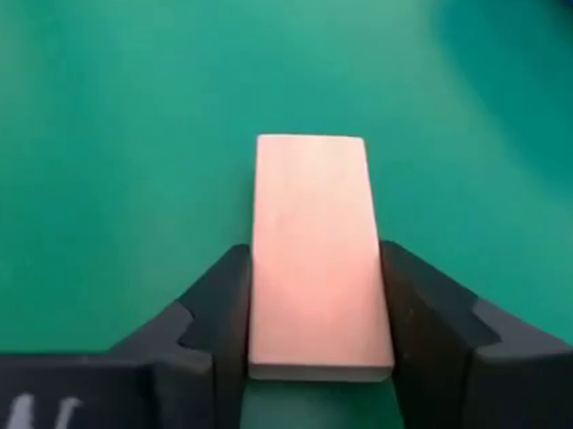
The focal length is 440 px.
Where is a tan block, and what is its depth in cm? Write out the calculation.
Position in the image: (317, 246)
Edge pixels: (321, 136), (321, 380)
Apparent span = 380 − 136 = 244 px
Actual span ≈ 5.8 cm
Distance from the camera = focal length × actual span / apparent span = 440 × 5.8 / 244 = 10.5 cm
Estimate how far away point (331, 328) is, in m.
0.088
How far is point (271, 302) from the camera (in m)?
0.090
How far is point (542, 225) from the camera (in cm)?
12.2
